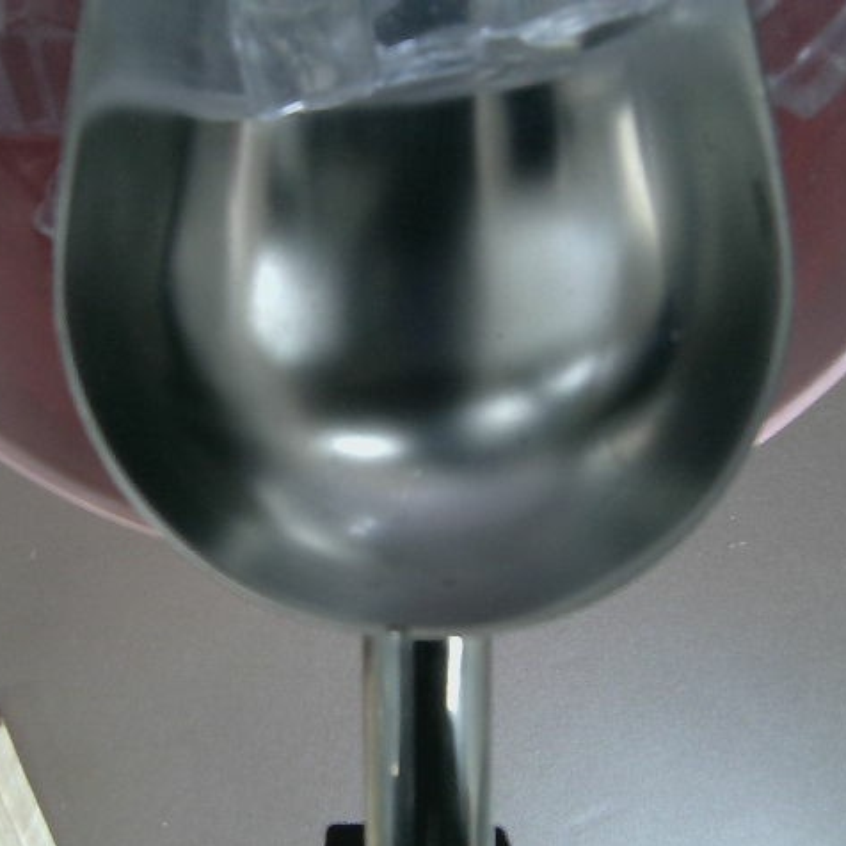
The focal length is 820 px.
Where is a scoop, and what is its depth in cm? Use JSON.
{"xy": [423, 363], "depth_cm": 12.3}
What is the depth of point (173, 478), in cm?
11.5
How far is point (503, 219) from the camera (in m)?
0.123
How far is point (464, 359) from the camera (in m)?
0.124
